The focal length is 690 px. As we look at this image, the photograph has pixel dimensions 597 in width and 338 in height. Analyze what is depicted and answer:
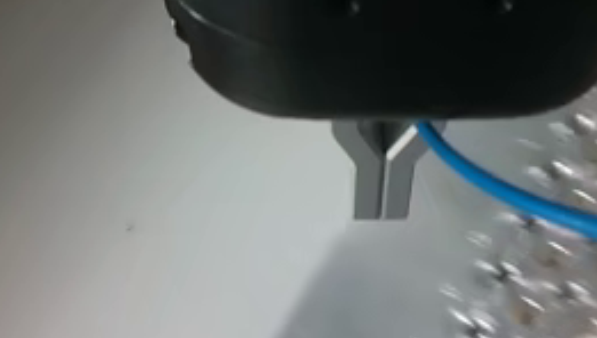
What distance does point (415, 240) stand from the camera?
23.3cm

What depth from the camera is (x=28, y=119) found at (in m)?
1.661

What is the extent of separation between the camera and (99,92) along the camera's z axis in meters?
1.602

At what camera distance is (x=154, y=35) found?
1650 millimetres

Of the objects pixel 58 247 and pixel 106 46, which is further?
pixel 106 46

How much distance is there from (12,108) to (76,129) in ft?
0.891

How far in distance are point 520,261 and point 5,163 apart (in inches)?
61.22

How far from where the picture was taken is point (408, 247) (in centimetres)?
23.2

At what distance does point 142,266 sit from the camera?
47.48 inches

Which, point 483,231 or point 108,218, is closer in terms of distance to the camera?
point 483,231

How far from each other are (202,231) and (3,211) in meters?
0.541

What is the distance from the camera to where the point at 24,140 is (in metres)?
1.615

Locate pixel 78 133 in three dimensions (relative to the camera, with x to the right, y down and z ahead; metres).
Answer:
(-0.478, -0.077, 1.540)

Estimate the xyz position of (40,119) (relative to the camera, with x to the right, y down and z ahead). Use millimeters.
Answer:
(-598, -113, 1642)

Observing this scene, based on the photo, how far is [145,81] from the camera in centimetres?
155.2

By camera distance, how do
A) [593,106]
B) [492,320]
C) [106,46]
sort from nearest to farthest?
[492,320], [593,106], [106,46]

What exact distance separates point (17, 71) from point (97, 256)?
771 millimetres

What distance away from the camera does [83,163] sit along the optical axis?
1465mm

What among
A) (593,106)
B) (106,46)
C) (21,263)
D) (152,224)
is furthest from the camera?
(106,46)

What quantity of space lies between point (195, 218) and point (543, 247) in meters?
1.040

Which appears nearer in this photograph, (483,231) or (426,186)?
(483,231)

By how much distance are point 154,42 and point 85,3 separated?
15.05 inches

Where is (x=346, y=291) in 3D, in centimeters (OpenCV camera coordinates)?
(1.6, 4.1, 23.3)
